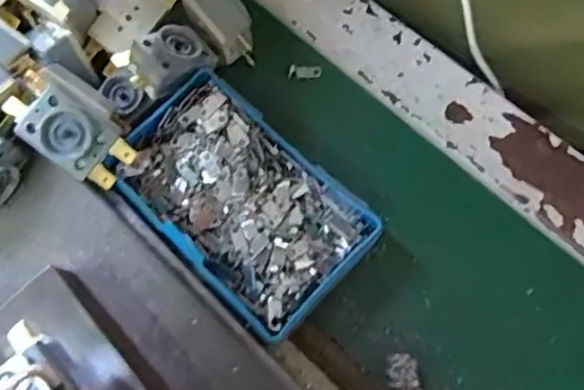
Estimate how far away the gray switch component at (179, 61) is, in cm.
30.1
